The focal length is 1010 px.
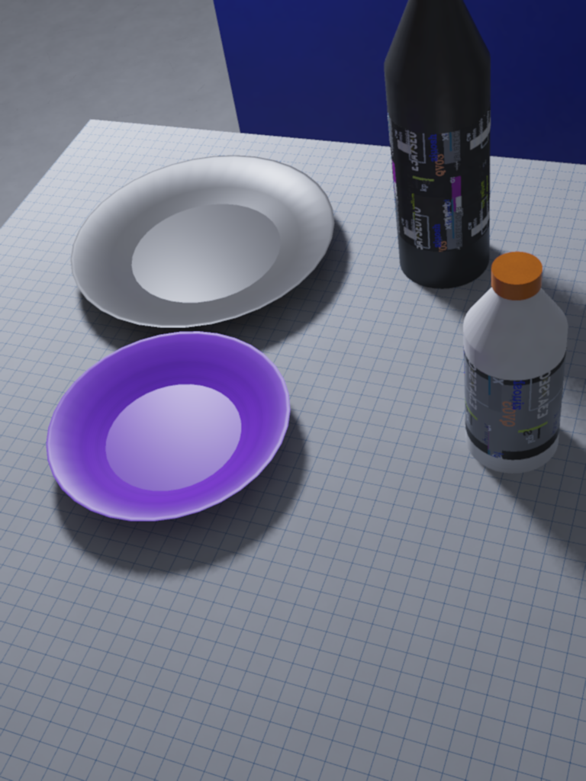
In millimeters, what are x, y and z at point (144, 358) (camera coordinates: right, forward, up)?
(-118, 808, 25)

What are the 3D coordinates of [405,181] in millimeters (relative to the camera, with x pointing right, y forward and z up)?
(86, 776, 160)

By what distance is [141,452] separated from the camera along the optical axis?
2.487ft

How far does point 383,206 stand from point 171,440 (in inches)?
12.38

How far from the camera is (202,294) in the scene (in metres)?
0.87

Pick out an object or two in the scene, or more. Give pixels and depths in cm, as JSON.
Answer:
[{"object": "bottle", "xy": [514, 368], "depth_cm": 62.6}]

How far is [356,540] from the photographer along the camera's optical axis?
0.68m

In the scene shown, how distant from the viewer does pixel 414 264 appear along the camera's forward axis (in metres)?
0.83

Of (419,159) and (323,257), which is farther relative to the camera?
(323,257)

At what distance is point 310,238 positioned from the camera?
88.3cm

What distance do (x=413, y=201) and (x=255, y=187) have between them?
216 mm

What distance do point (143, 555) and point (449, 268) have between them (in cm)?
33.7

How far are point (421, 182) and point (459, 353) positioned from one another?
0.13 meters

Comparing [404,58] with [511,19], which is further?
[511,19]

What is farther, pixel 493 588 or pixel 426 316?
pixel 426 316

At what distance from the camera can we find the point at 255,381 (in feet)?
2.55

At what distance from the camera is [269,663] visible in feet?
2.07

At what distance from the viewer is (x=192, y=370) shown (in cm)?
80.3
